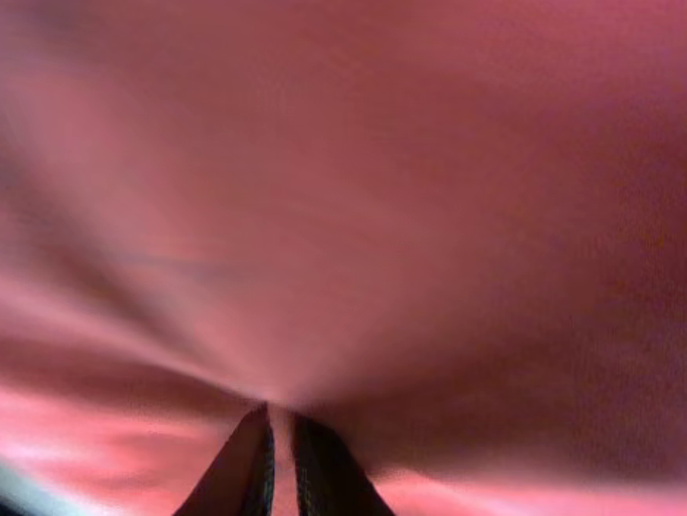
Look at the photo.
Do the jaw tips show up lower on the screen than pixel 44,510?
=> No.
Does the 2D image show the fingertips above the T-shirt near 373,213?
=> No.
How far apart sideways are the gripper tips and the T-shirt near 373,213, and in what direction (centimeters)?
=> 1.3 centimeters to the right.
